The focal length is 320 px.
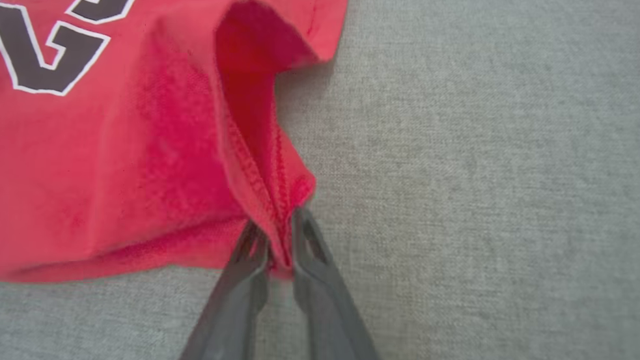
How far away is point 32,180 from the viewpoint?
0.107m

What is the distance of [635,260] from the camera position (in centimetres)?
9.5

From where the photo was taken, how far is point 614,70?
13.0 cm

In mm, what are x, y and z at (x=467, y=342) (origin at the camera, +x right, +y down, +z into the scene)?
(39, 43, 87)

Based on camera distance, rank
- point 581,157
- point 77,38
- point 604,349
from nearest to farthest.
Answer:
point 604,349 → point 581,157 → point 77,38

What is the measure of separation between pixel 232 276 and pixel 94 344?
0.191ft

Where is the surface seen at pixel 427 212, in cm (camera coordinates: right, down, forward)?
(3.3, 1.0, 10.4)

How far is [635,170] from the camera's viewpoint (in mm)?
108

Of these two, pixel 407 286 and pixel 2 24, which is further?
pixel 2 24

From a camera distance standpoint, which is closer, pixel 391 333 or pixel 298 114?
pixel 391 333

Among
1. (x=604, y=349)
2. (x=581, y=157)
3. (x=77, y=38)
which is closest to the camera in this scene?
(x=604, y=349)

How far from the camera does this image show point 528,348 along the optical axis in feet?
0.283

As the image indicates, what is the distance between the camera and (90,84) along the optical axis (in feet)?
0.412

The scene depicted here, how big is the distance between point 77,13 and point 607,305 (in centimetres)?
23.0

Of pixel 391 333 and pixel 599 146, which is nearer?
pixel 391 333

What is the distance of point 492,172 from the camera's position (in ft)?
0.358

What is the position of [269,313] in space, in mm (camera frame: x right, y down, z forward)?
(-14, 38, 91)

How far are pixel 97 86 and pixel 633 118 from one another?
0.203 meters

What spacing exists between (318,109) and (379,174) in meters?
0.035

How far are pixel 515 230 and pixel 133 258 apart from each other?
0.119 meters

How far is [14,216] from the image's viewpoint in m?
0.100

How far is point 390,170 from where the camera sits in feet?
0.364

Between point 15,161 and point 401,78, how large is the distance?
15.3 centimetres
